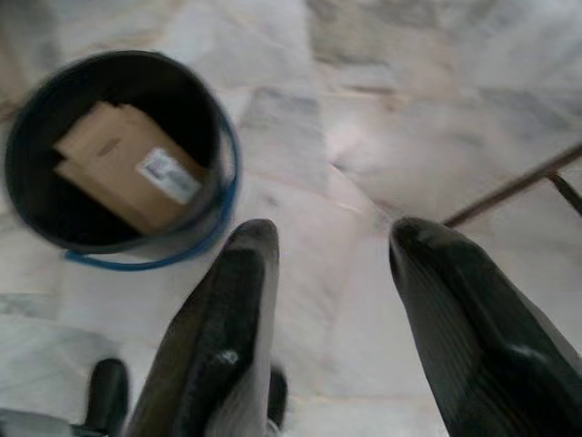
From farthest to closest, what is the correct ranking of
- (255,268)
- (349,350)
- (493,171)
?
(493,171), (349,350), (255,268)

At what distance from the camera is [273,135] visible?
81.9 cm

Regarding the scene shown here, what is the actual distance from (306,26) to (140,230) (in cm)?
62.8

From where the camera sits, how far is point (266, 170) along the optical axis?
79.2 cm

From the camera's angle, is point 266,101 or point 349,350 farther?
point 266,101

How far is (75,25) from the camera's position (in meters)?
0.91

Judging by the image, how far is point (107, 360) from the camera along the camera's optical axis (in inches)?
25.60

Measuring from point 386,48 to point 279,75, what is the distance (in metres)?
0.27

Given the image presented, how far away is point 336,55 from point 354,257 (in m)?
0.48

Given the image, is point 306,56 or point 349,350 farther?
point 306,56

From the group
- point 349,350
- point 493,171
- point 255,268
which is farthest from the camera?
point 493,171

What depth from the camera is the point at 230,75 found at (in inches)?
34.06

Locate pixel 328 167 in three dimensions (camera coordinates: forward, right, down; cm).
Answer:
(80.1, 8.2, -9.2)

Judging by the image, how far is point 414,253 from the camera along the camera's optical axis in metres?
0.08

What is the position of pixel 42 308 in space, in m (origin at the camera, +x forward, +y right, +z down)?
(0.699, -0.474, 0.187)

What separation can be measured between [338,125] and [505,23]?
0.50m

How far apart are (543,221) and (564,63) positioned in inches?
15.31

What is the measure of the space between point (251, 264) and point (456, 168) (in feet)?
2.80

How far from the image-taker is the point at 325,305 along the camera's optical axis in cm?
71.3

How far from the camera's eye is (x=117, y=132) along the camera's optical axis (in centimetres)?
59.4

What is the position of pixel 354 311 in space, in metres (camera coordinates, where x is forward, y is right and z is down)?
(0.711, 0.123, 0.196)

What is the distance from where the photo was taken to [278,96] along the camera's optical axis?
33.36 inches

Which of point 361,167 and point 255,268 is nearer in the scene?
point 255,268
